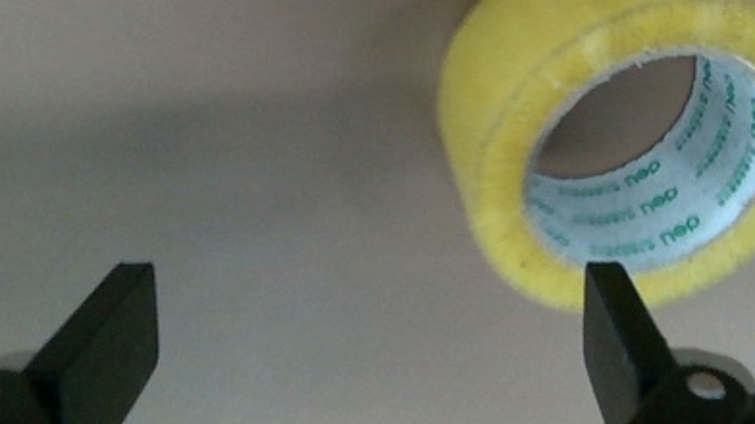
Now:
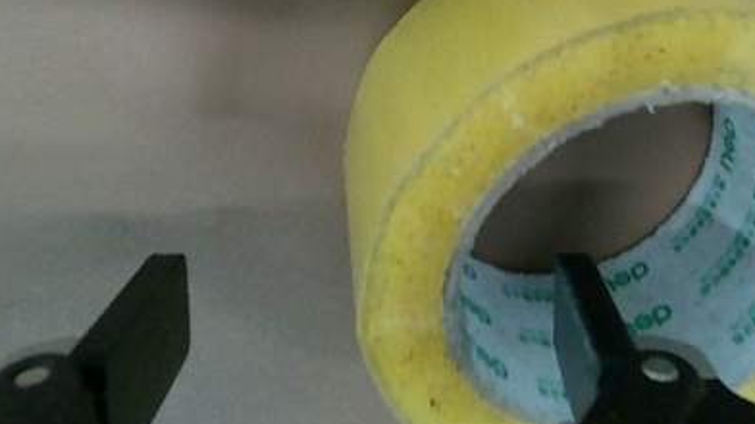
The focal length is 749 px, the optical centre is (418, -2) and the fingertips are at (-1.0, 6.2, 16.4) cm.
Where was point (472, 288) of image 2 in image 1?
[538, 191]
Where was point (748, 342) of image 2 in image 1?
[728, 204]
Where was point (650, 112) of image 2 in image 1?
[638, 67]
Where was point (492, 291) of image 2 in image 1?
[551, 193]
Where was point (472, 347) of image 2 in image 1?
[543, 229]
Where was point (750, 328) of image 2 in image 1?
[728, 195]
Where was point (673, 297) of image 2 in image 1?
[678, 181]
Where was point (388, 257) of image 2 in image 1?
[484, 177]
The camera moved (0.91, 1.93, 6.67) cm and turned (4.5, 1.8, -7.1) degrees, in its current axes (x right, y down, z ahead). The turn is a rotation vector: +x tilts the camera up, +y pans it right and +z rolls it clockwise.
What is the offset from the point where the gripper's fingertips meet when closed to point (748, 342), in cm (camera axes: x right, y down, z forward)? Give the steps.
Match in image 1: (728, 204)
Lens distortion: small
With the camera's turn undone = (728, 204) rotated by (-4.5, -1.8, 7.1) degrees = (677, 302)
Disparity in x = 677 − 748 = -71 px
Pixels from centre = 677 − 418 = 259 px
Depth = (focal length × move right − pixels from centre × move ahead) ÷ disparity = (749 × 0.91 − 259 × 6.67) ÷ (-71) = (681.59 − 1727.53) ÷ (-71) = -1045.94 ÷ (-71) = 14.7 cm
Right of the camera = (x − centre x) × depth ÷ focal length = (748 − 418) × 14.7 ÷ 749 = 6.5 cm
Down from the camera = (y − centre y) × depth ÷ focal length = (342 − (-2)) × 14.7 ÷ 749 = 6.8 cm
Offset = (right, down, depth) − fingertips = (6.5, 6.8, 14.7) − (-1.0, 6.2, 16.4) = (7.5, 0.6, -1.7) cm
If I closed now, would that point be between the fingertips? no
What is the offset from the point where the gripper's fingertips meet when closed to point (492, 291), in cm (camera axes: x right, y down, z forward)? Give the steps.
Match in image 1: (551, 193)
Lens distortion: small
With the camera's turn undone = (551, 193) rotated by (-4.5, -1.8, 7.1) degrees = (501, 270)
Disparity in y = 270 − 291 = -21 px
Pixels from centre = 270 − (-2) = 272 px
Depth = (focal length × move down − pixels from centre × move ahead) ÷ disparity = (749 × 1.93 − 272 × 6.67) ÷ (-21) = (1445.57 − 1814.24) ÷ (-21) = -368.67 ÷ (-21) = 17.6 cm
Right of the camera = (x − centre x) × depth ÷ focal length = (492 − 418) × 17.6 ÷ 749 = 1.7 cm
Down from the camera = (y − centre y) × depth ÷ focal length = (291 − (-2)) × 17.6 ÷ 749 = 6.9 cm
Offset = (right, down, depth) − fingertips = (1.7, 6.9, 17.6) − (-1.0, 6.2, 16.4) = (2.7, 0.7, 1.2) cm
If I closed now, would that point be between the fingertips? maybe
